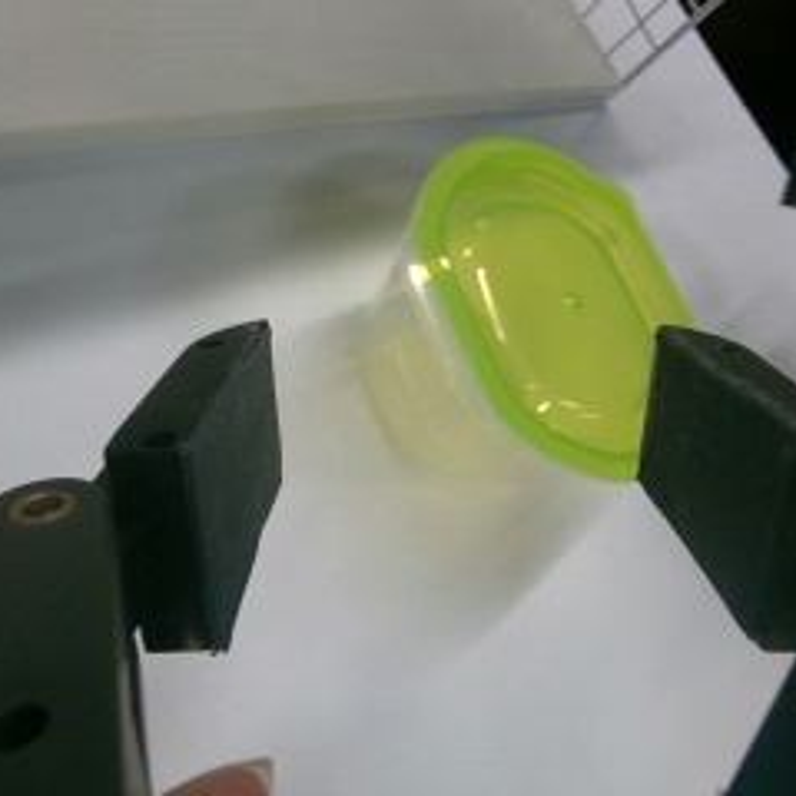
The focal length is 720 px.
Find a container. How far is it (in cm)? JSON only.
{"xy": [529, 296], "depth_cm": 19.2}
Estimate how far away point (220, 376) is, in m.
0.091
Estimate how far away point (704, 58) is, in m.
0.521
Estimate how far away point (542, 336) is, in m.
0.188
